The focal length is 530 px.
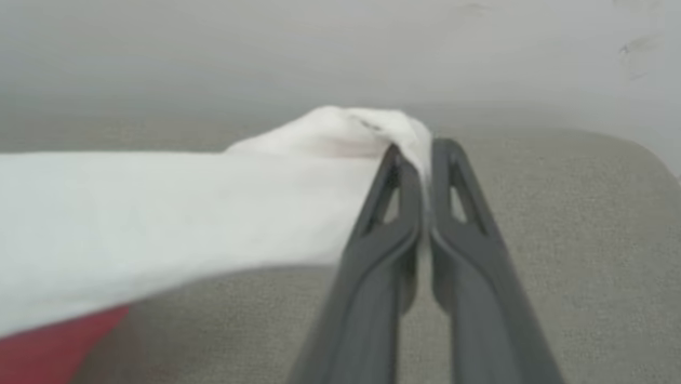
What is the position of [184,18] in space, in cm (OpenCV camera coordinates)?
(-19.0, -21.3, 65.9)

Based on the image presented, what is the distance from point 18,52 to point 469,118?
1.991ft

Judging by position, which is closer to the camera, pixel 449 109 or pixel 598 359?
pixel 598 359

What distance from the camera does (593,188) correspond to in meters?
0.494

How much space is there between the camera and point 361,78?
0.692 meters

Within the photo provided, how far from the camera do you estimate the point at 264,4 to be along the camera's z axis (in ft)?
2.056

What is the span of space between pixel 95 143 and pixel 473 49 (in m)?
0.442

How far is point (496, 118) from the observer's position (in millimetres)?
711

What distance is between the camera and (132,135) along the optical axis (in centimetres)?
60.4

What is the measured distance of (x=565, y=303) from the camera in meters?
0.420

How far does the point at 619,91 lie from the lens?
64.7 centimetres

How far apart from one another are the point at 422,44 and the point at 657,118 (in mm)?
351

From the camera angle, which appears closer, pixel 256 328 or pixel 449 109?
pixel 256 328

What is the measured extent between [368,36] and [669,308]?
1.435 feet

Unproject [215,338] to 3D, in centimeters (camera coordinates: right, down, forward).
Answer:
(-9.2, 10.8, 43.2)

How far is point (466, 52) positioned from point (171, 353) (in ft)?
1.488

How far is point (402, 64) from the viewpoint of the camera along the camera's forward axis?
663 mm

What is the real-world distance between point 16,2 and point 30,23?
0.029 metres

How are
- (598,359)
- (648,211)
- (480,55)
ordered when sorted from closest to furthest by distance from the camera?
(598,359)
(648,211)
(480,55)

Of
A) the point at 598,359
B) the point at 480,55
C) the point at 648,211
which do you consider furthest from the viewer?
the point at 480,55

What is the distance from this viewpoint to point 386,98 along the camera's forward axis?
2.326ft

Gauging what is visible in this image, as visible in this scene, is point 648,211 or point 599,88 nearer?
point 648,211

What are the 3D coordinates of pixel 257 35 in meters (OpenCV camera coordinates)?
(-0.102, -0.196, 0.661)
